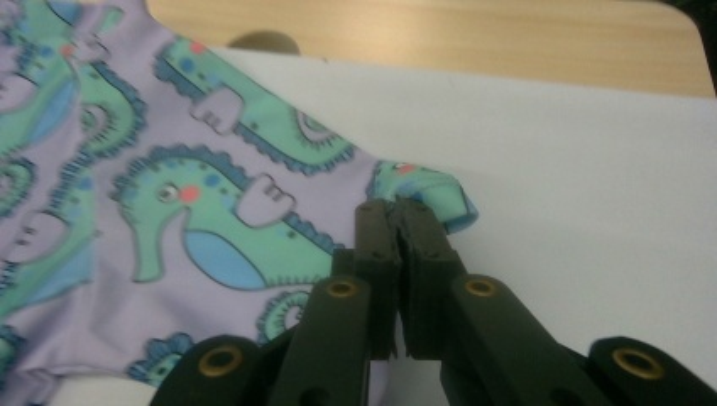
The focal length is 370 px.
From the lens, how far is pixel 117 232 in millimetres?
145

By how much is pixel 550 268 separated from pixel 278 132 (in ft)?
0.41

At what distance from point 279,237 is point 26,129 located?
5.27 inches

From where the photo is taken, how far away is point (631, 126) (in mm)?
158

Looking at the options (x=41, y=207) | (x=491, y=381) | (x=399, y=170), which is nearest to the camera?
(x=491, y=381)

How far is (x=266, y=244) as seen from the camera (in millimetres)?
143

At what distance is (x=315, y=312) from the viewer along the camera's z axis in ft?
0.21

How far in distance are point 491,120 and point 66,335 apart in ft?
0.59

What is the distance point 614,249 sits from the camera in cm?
13.5

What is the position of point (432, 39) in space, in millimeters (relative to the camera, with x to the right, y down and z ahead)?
(44, -97, 218)

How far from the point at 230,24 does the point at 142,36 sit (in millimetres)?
58

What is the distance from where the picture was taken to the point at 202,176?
6.25 inches

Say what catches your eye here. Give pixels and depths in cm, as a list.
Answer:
- sleeve cuff [428, 197]: 10.9 cm

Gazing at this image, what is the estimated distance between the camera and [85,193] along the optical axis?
0.501ft

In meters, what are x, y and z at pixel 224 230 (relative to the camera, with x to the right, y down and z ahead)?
(-0.053, 0.011, 0.147)

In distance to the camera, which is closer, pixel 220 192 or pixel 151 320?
pixel 151 320

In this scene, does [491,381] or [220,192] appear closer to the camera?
[491,381]

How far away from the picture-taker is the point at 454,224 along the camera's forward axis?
11.0 centimetres
